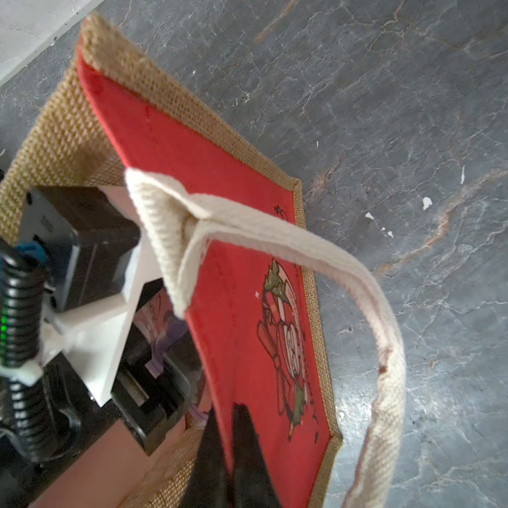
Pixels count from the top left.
Query: wrist view, how much up or down to line the jaws with the white woven handle at pixel (169, 207)? Use centimeters. Format: JSON Use signs: + is down.
Result: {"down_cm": -6.3}
Query: What planar move lines the claw up with the canvas bag at pixel (118, 113), no forward motion? Use centimeters. Format: JSON Use signs: + is left and down.
Result: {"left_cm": 3.8, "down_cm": -8.5}
Query: Relative to the TCP, is the white woven handle at pixel (169, 207) off to the right? Format: JSON
Result: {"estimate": false}
Query: How far forward until the jaws are level with the white woven handle at pixel (169, 207)? Use centimeters. Format: JSON
Result: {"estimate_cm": 1.3}
Query: Would a 8.7 centimeters advance of the TCP along its approach vector fall short of the canvas bag at pixel (118, 113)? Format: JSON
Result: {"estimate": false}
